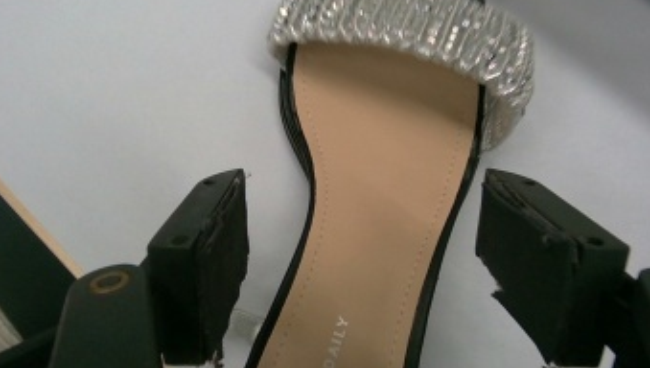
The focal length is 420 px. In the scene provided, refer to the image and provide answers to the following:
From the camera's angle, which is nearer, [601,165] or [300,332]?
[300,332]

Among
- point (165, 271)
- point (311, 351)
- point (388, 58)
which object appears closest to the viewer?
point (165, 271)

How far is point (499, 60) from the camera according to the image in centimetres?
13.2

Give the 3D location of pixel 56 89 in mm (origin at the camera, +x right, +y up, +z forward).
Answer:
(-130, 46, 200)

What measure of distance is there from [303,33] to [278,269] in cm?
9.8

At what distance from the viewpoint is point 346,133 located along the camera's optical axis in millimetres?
161

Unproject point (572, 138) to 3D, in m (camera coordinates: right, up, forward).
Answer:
(0.105, 0.019, 0.176)

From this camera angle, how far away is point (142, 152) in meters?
0.193

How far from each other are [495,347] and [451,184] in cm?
7.2

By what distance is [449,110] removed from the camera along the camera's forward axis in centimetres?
16.2

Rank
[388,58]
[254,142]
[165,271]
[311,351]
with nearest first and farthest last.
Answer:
[165,271] → [311,351] → [388,58] → [254,142]

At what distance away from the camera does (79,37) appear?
0.201 m

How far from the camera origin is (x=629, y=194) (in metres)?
0.171

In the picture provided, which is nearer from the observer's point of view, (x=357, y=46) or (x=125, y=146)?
(x=357, y=46)

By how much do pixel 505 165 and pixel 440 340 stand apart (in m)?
0.078

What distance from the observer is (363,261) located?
0.152m

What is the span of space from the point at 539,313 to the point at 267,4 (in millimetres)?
173

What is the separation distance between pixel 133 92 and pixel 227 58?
4.8cm

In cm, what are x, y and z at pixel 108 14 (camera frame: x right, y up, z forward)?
(-10.6, 8.3, 20.1)

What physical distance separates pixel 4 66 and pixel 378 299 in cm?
21.0

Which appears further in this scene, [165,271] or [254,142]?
[254,142]

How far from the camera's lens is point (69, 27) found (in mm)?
203

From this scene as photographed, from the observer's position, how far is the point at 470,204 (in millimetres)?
177
